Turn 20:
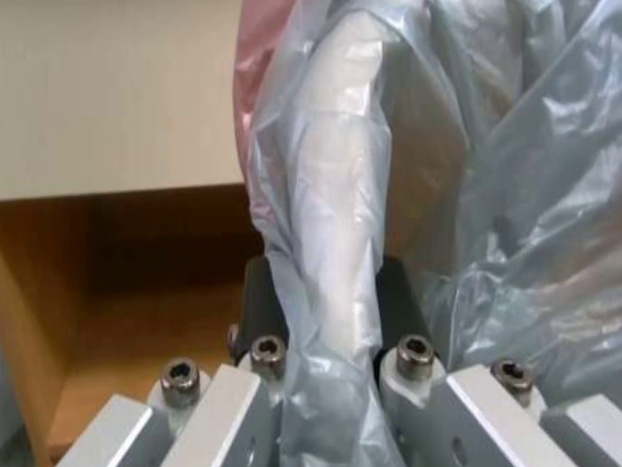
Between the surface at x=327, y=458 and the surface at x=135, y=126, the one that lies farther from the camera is the surface at x=135, y=126.
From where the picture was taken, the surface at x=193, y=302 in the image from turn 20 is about 22.5 inches away.
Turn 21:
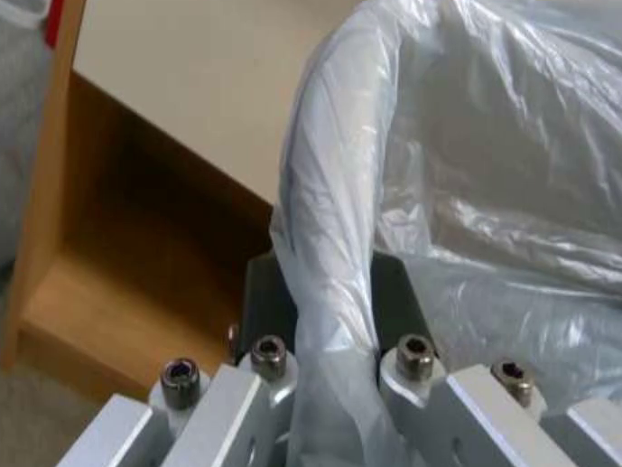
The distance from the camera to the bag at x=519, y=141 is 5.6 inches.
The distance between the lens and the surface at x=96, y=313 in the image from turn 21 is 17.0 inches.
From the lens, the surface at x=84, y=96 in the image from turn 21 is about 13.1 inches away.
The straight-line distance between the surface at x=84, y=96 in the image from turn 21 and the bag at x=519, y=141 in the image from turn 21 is 12.3 inches.
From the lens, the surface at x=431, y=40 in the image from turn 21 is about 4.6 inches away.
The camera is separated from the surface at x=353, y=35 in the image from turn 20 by 4.6 inches.
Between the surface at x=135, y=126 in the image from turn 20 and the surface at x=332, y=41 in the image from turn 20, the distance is 9.2 inches.
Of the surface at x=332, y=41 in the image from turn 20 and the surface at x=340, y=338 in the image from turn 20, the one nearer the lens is the surface at x=340, y=338 in the image from turn 20.
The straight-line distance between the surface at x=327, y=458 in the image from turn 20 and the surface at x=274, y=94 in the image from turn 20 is 3.1 inches.
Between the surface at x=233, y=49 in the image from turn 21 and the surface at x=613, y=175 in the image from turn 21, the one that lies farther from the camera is the surface at x=233, y=49 in the image from turn 21.
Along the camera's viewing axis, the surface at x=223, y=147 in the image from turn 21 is 12.2 inches out.
